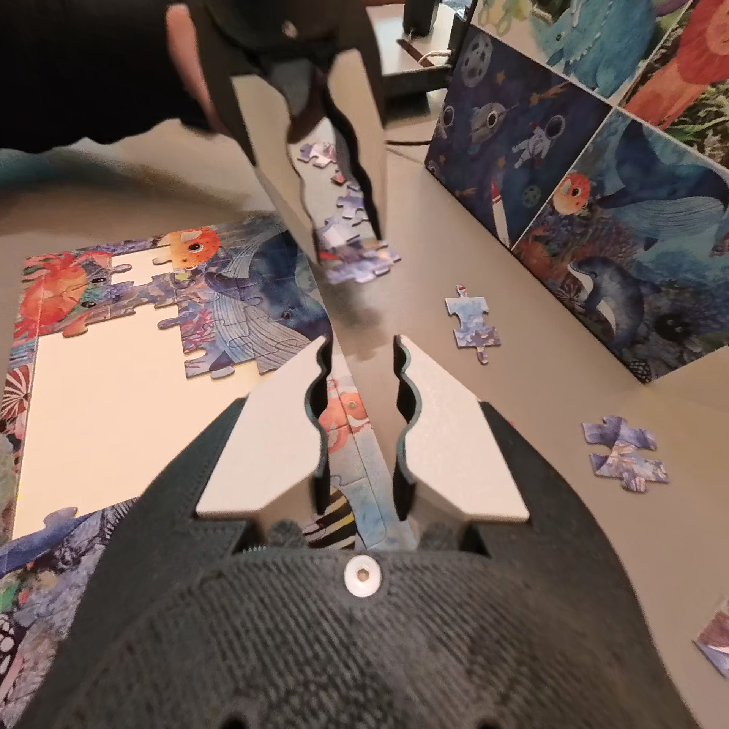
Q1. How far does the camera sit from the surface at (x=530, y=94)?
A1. 23 cm

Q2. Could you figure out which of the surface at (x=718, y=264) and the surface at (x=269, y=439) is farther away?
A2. The surface at (x=718, y=264)

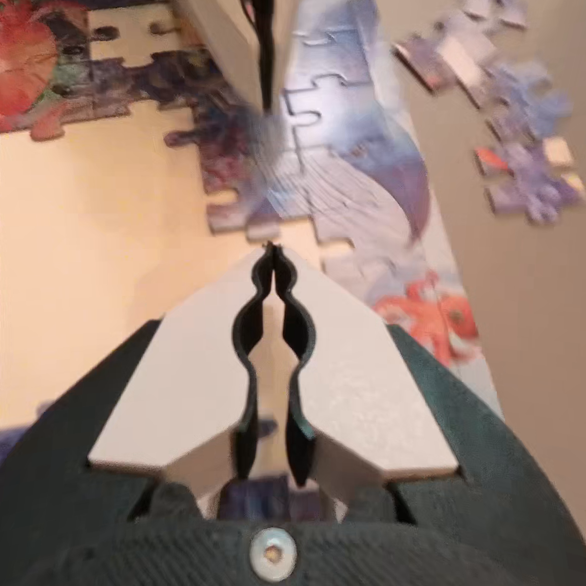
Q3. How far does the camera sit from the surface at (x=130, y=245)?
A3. 17 cm

